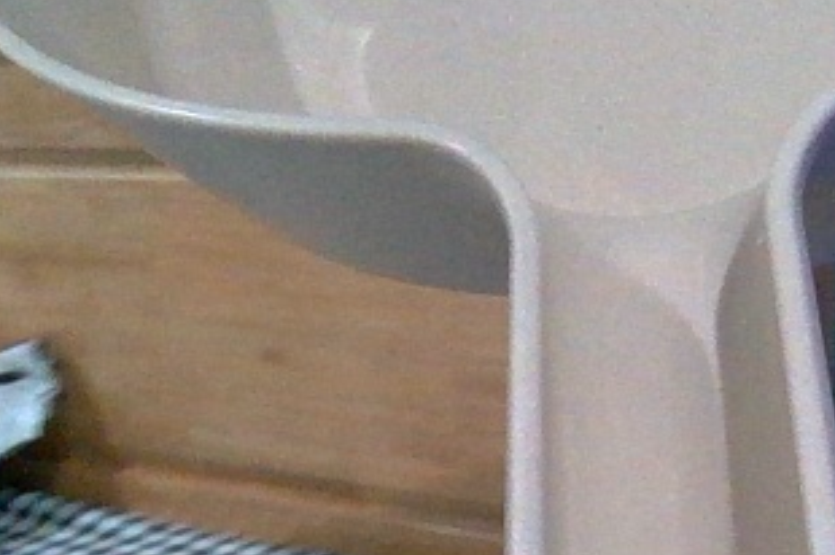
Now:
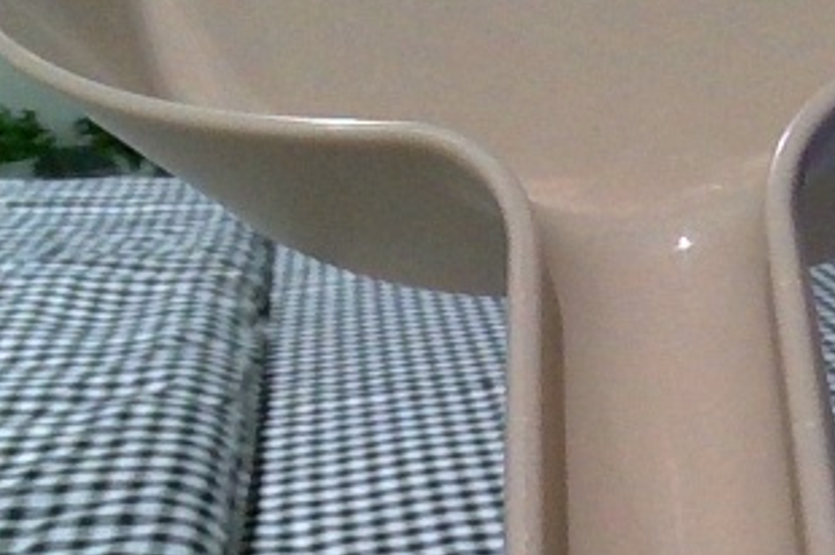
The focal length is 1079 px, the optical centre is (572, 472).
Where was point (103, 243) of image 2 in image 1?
hidden
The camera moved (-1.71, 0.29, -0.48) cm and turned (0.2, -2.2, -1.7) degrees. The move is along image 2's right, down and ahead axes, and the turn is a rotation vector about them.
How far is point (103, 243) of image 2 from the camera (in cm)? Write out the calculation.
In image 1: hidden, so can't triangulate
Depth by eye ≈ 114.8 cm
